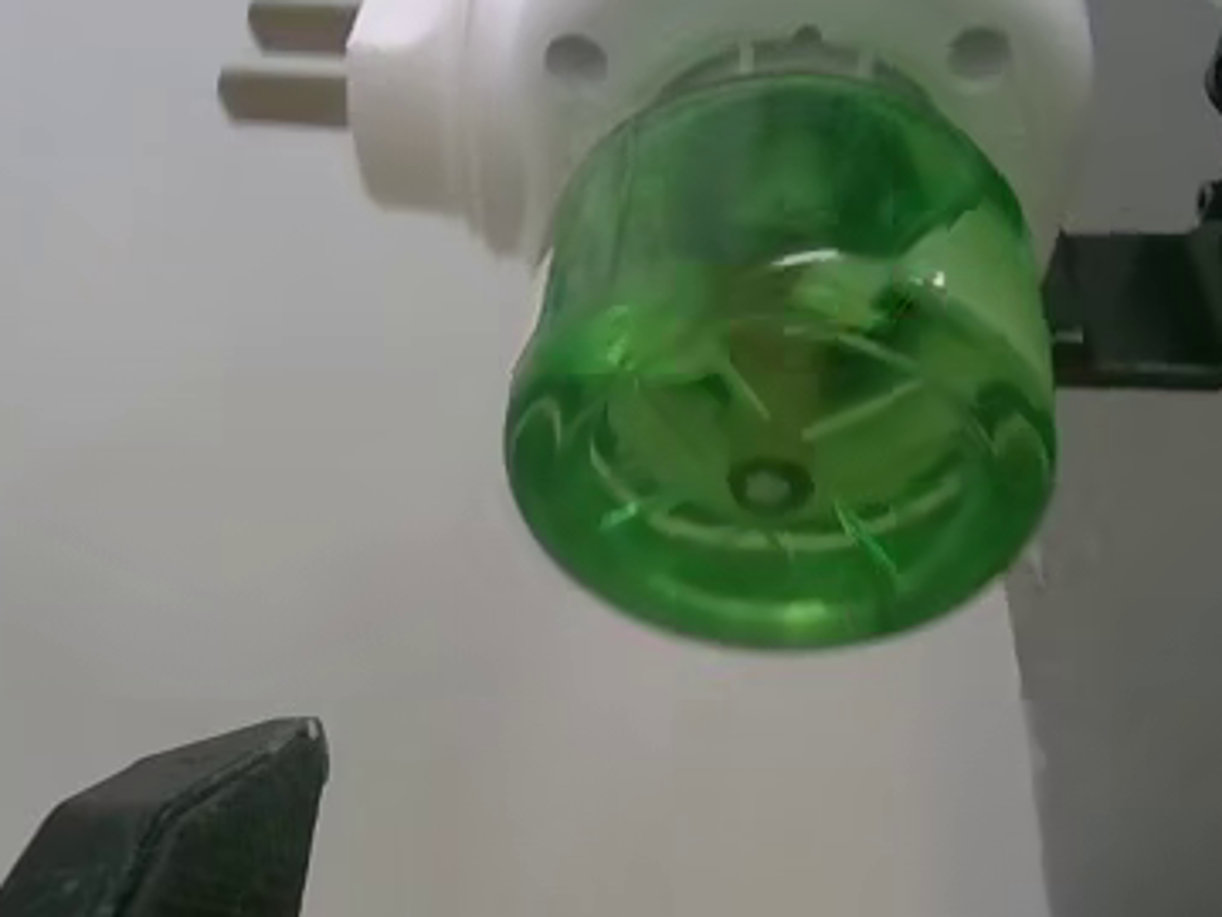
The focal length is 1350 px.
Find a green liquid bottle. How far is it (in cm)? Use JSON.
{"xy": [785, 392], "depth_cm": 10.1}
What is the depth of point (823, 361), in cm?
9.9
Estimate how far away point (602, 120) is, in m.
0.11
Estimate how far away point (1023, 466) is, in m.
0.10
